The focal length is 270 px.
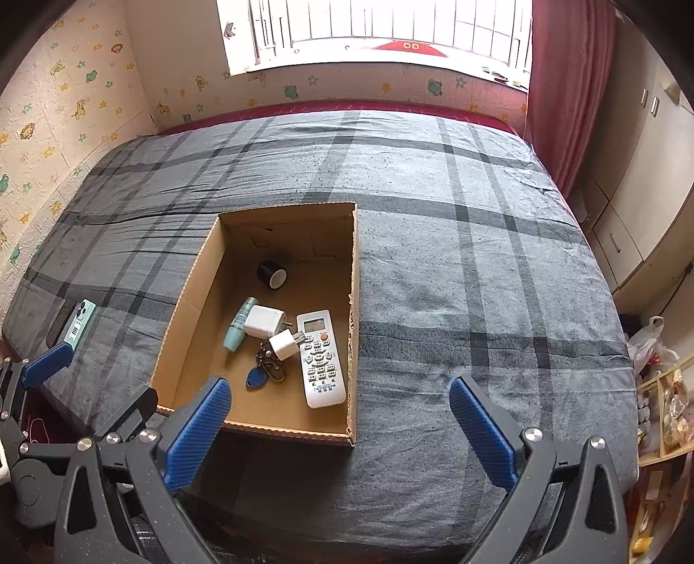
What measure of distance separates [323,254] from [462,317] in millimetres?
240

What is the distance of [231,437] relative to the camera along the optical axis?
291 millimetres

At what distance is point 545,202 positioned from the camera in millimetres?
506

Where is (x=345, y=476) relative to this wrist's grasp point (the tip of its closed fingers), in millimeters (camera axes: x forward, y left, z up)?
(134, -3, -167)

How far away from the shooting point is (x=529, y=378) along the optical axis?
0.302 metres

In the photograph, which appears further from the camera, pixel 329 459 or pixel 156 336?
pixel 156 336

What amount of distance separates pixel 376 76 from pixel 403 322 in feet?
3.954

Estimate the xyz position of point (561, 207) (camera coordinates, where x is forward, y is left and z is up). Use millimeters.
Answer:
(492, -577, 246)

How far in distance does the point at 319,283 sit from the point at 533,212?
531 millimetres

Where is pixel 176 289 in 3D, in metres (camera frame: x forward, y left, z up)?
(0.437, 0.315, 0.022)

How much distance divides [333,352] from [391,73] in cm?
126.7

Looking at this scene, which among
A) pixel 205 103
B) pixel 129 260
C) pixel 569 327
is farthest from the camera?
pixel 205 103

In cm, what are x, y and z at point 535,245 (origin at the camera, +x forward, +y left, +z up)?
(43.9, -39.9, 11.5)

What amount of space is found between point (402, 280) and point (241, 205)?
0.404 meters

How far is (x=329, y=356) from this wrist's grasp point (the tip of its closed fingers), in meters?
0.201

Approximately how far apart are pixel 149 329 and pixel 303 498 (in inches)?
14.82

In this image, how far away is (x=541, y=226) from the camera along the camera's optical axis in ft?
1.528

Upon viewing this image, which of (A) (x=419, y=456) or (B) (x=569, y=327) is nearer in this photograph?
(A) (x=419, y=456)

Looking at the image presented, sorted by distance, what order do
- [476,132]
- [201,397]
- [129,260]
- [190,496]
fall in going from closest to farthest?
1. [201,397]
2. [190,496]
3. [129,260]
4. [476,132]

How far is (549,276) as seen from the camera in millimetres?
395

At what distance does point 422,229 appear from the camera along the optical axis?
472mm

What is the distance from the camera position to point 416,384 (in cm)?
32.5

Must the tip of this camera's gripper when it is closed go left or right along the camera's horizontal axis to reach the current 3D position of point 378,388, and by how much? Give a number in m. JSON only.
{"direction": "right", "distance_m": 0.044}

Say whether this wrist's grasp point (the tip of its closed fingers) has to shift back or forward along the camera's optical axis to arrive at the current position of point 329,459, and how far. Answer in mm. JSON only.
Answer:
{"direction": "forward", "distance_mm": 146}

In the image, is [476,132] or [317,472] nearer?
[317,472]

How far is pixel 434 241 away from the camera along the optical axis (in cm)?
45.4

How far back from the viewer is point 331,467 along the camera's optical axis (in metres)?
0.270
